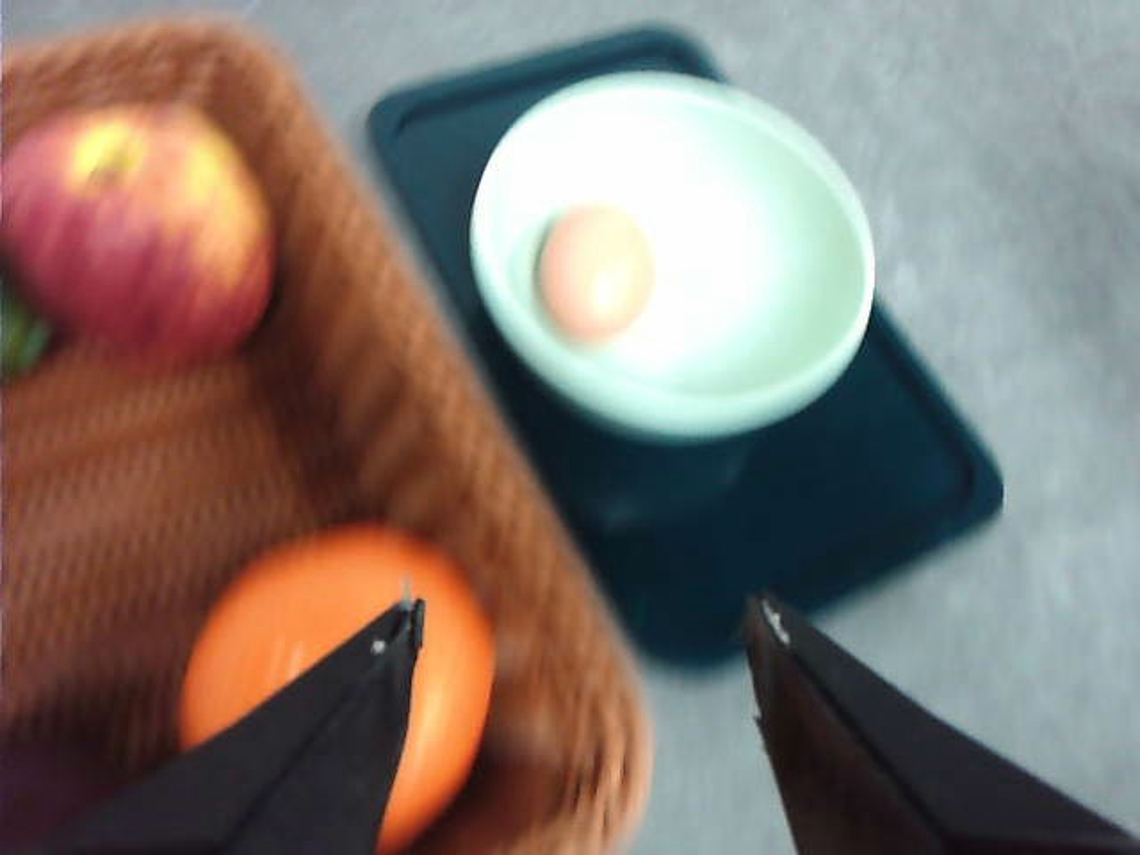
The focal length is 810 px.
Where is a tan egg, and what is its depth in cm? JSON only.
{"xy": [597, 271], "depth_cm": 29.5}
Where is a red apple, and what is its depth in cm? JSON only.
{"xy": [134, 221], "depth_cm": 21.9}
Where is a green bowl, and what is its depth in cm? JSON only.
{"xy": [757, 268], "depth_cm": 32.4}
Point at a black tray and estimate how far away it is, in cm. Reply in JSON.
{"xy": [891, 483], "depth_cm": 31.6}
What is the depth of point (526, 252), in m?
0.301
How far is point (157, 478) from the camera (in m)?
0.261
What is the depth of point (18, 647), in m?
0.235
